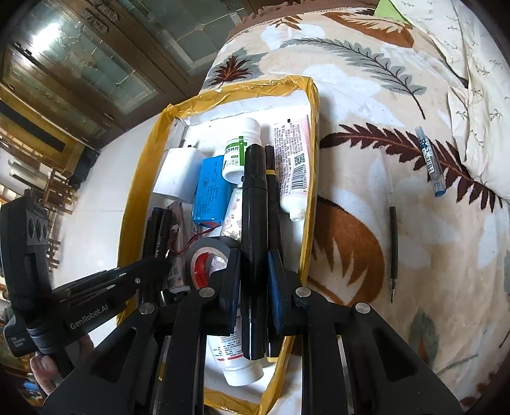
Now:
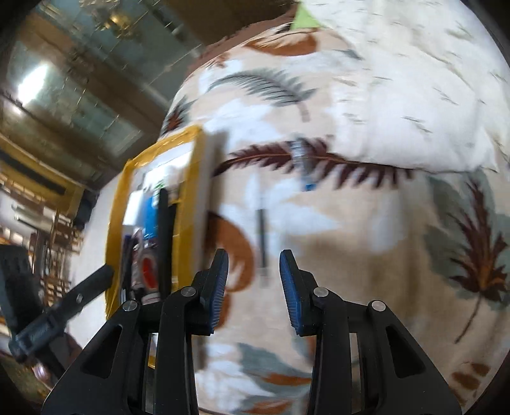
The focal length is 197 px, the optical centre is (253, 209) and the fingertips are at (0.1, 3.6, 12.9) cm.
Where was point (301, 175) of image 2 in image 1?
[431, 178]
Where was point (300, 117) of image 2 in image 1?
[419, 112]
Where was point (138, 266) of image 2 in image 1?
[181, 258]
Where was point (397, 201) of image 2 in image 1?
[493, 224]
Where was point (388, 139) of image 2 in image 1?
[500, 171]
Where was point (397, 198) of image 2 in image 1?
[493, 221]
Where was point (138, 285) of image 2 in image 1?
[179, 288]
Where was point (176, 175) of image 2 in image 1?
[263, 134]
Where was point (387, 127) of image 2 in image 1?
[500, 160]
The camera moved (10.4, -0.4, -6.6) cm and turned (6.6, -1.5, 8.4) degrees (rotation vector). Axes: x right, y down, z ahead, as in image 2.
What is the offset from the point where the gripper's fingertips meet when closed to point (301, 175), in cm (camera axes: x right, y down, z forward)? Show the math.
In image 1: (431, 178)
Lens distortion: too large to triangulate
Depth by eye ≈ 18.0 cm
Right of the camera ≈ 4.6 cm
Down from the camera ≈ -3.1 cm
From the fingertips = (right, down, depth) - fingertips = (4.6, -3.1, 18.0) - (0.1, 3.6, 12.9) = (4.5, -6.7, 5.1) cm
Between the fingers? no
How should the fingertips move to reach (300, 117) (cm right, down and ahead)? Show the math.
In image 1: (419, 112)
Lens distortion: too large to triangulate
Depth by eye ≈ 20.2 cm
Right of the camera ≈ 5.4 cm
Down from the camera ≈ -10.4 cm
From the fingertips = (right, down, depth) - fingertips = (5.4, -10.4, 20.2) - (0.1, 3.6, 12.9) = (5.3, -14.0, 7.3) cm
Between the fingers? no
